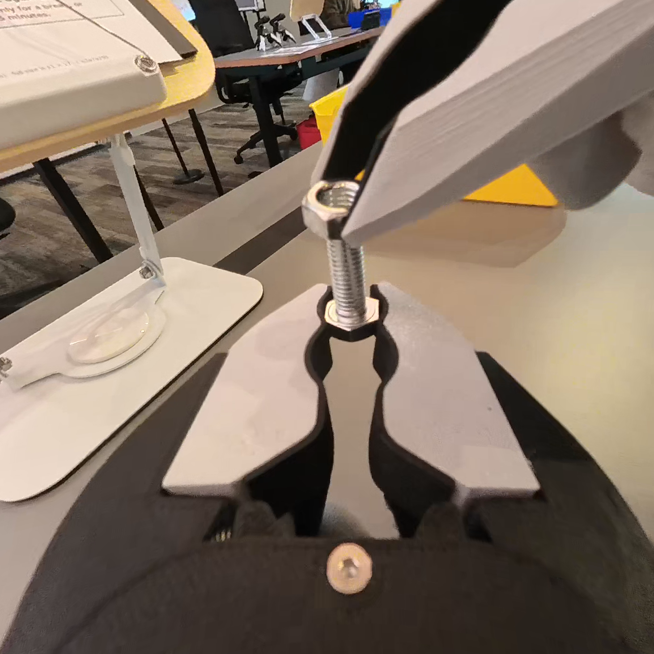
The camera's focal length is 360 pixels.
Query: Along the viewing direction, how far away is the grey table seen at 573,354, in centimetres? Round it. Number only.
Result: 23
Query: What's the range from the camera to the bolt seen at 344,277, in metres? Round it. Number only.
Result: 0.10
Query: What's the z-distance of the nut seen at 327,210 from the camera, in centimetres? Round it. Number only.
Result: 8
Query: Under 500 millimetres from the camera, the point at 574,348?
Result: Yep
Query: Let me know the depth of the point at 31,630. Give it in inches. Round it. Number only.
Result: 2
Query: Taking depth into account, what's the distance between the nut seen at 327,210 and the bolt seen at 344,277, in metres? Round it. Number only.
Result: 0.02
